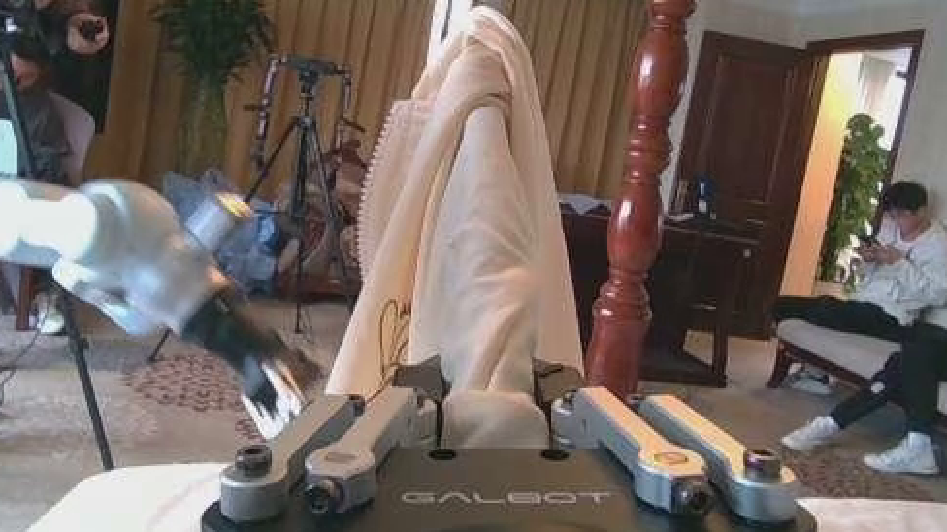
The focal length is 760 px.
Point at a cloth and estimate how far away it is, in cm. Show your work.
Location: (914, 284)
Edges: (893, 314), (928, 228)
Span in the image = sqrt((928 - 893)^2 + (314 - 228)^2) = 93 px
True span: about 49.1 cm
Depth = focal length * true span / span in the image = 760 * 49.1 / 93 = 401.2 cm
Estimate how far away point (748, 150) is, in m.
5.151
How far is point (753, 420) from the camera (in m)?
3.444
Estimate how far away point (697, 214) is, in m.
3.831
